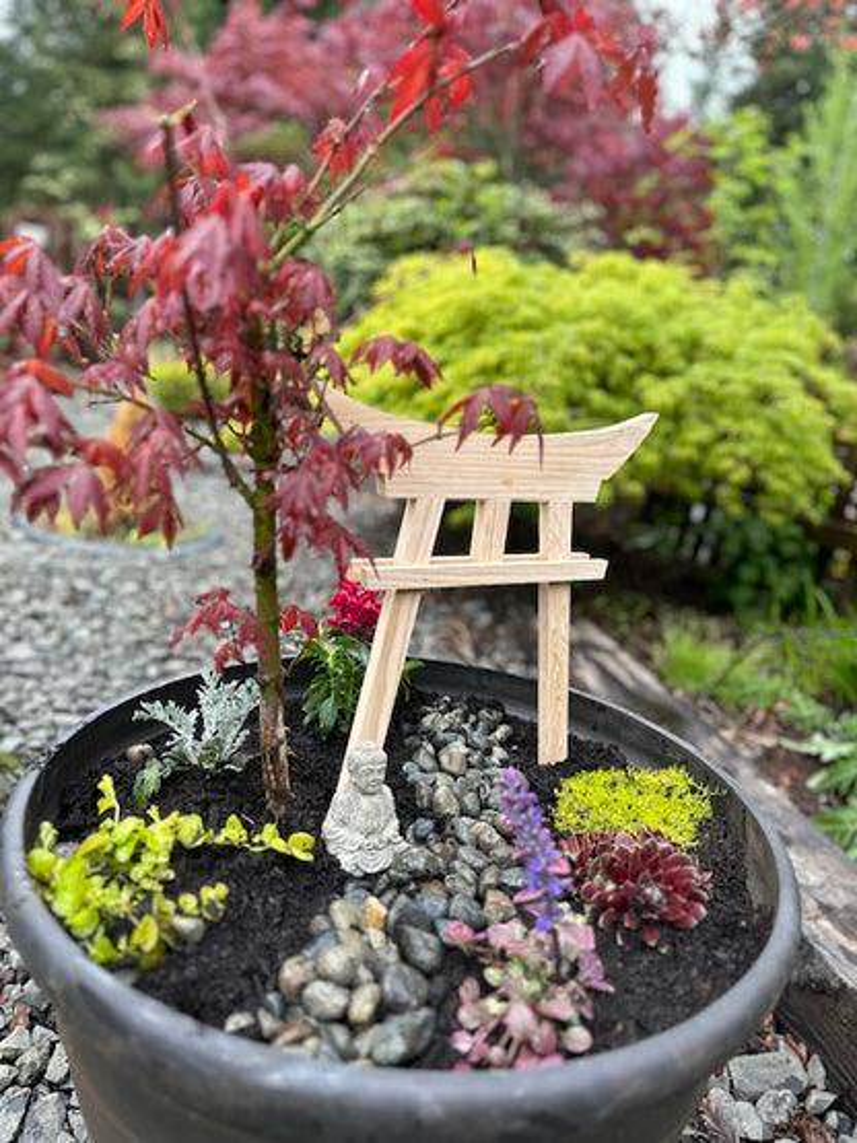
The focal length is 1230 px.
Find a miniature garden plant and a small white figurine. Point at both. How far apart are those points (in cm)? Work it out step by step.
Miniature garden plant: at (530, 958), depth ≈ 68.2 cm
Small white figurine: at (363, 814), depth ≈ 76.0 cm
Gap in the image plane ≈ 11.6 cm
Depth gap = 76.0 - 68.2 = 7.8 cm
Total distance = √(gap in the image plane² + depth gap²) = √(11.6² + 7.8²) = 14.0 cm
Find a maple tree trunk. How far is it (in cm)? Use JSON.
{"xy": [268, 614], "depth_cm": 75.4}
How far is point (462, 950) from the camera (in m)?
0.707
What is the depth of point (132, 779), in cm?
82.8
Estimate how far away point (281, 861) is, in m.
0.762
